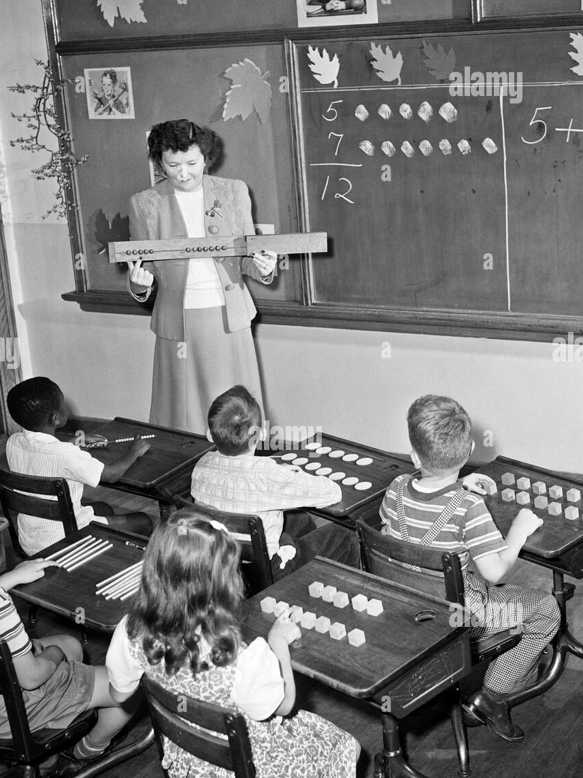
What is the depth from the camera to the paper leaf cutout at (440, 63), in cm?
472.7
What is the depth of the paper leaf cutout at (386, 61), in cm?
486.3
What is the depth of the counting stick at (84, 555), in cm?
337.7
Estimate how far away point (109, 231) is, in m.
6.008
